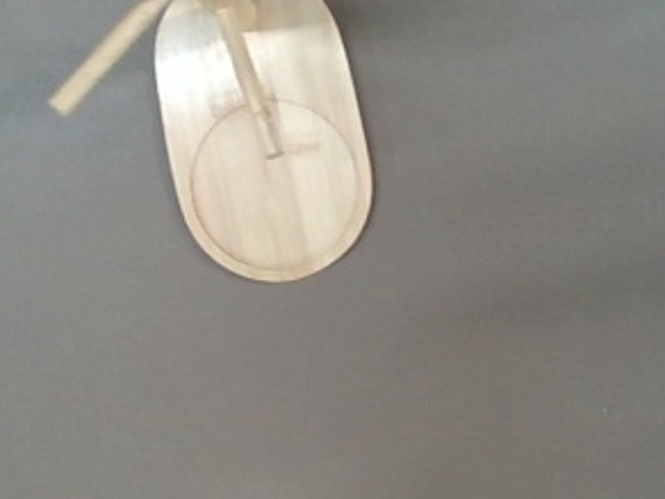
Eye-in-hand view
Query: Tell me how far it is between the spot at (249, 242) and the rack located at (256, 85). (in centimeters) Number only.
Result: 15.3
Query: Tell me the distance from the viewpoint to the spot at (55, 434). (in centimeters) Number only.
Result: 66.3
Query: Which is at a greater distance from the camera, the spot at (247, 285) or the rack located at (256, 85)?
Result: spot at (247, 285)
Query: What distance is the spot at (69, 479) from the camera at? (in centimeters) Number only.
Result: 67.0
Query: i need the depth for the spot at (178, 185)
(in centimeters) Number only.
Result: 62.6
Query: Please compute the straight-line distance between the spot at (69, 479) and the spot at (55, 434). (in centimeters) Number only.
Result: 3.8
